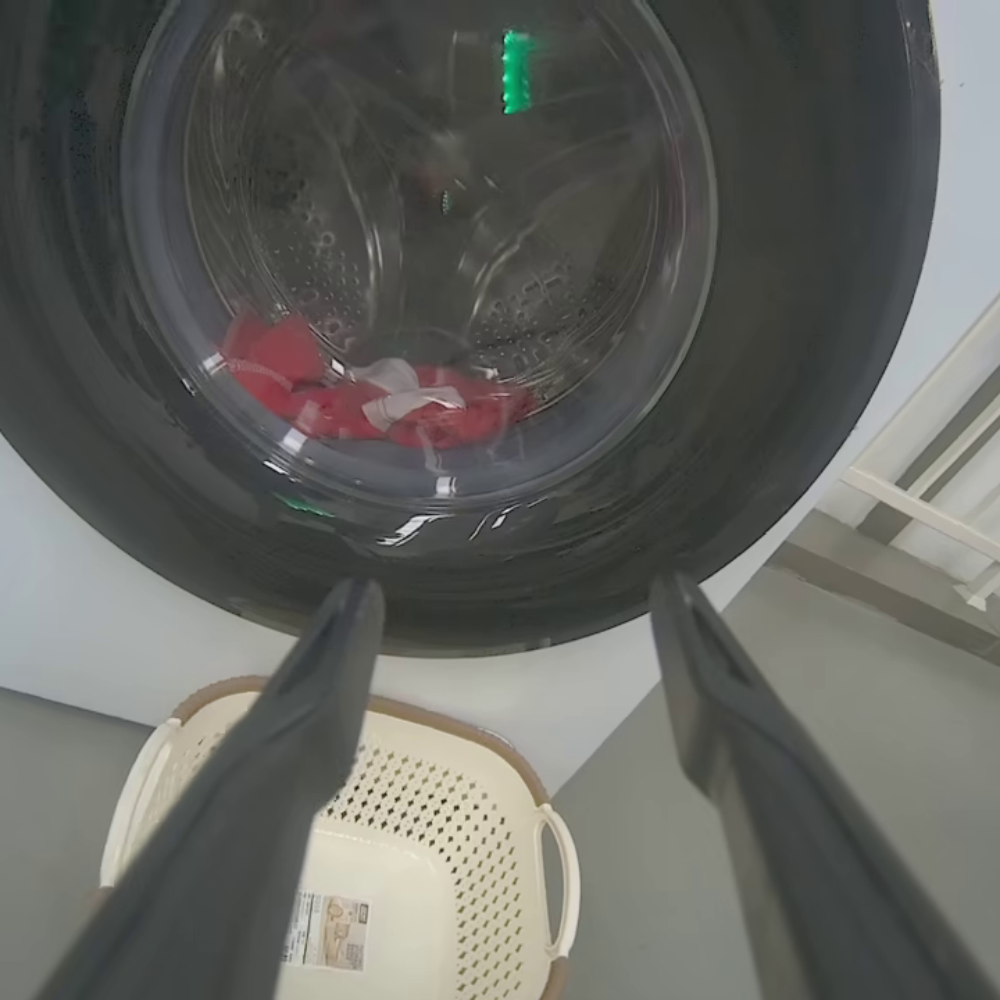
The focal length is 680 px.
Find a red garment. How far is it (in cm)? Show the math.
Pixel: (406, 404)
Endpoints: (224, 350), (492, 436)
Size in the image = sqrt((492 - 224)^2 + (436 - 350)^2) = 281 px
Real size: about 18.4 cm
Depth = focal length * real size / size in the image = 680 * 18.4 / 281 = 44.5 cm
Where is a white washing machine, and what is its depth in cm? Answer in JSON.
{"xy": [399, 293], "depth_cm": 45.7}
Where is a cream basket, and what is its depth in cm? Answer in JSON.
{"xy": [431, 828], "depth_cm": 60.4}
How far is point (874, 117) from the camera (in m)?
0.281
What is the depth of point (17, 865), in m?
0.465
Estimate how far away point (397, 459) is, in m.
0.466
